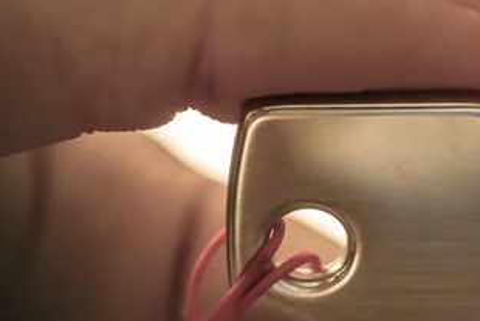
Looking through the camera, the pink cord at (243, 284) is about 0.141 m away.
